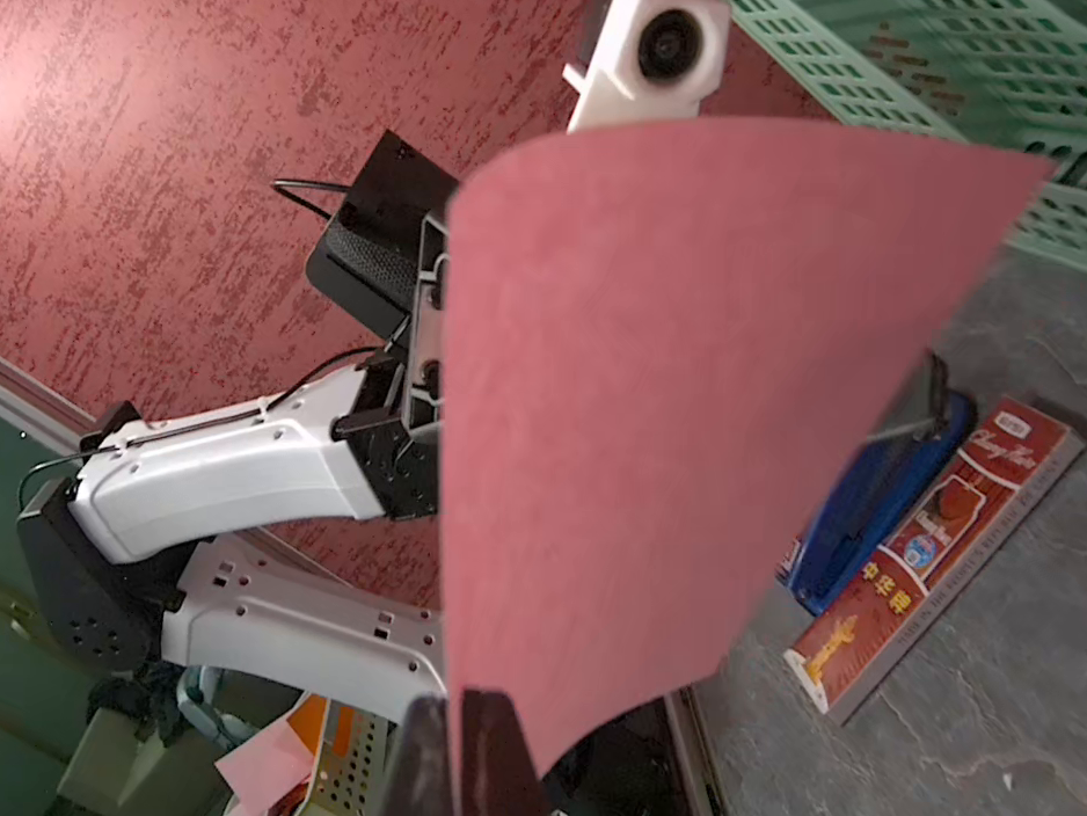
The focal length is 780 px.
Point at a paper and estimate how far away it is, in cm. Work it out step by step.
Pixel: (271, 762)
Endpoints: (234, 793), (307, 743)
Apparent size = √((307 - 234)² + (793 - 743)²) = 88 px
True size ≈ 9.4 cm
Depth = focal length × true size / apparent size = 780 × 9.4 / 88 = 83.3 cm
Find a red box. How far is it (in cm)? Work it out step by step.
Pixel: (1020, 447)
Endpoints: (810, 695), (1047, 416)
Apparent size = √((1047 - 810)² + (695 - 416)²) = 366 px
True size ≈ 19.3 cm
Depth = focal length × true size / apparent size = 780 × 19.3 / 366 = 41.1 cm
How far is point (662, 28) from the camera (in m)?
0.24
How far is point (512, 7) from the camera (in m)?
0.66
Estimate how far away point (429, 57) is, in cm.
67.7
